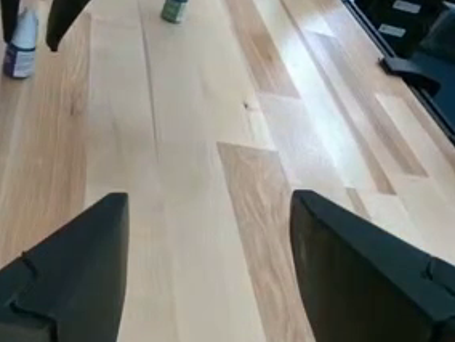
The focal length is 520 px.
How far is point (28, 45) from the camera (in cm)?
33.1
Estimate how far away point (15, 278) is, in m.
0.068
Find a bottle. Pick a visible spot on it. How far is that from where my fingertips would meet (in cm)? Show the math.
Where the fingertips would meet: pixel (215, 218), depth ≈ 11.0 cm
Bottle: pixel (20, 50), depth ≈ 32.9 cm
Forward = object depth - fingertip depth = 32.9 - 11.0 = 21.9 cm
Right of the fingertips ≈ -10.4 cm
Down from the fingertips ≈ -6.7 cm
Distance = √(forward² + right² + down²) = √(21.9² + (-10.4)² + (-6.7)²) = 25.2 cm
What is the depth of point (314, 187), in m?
0.348
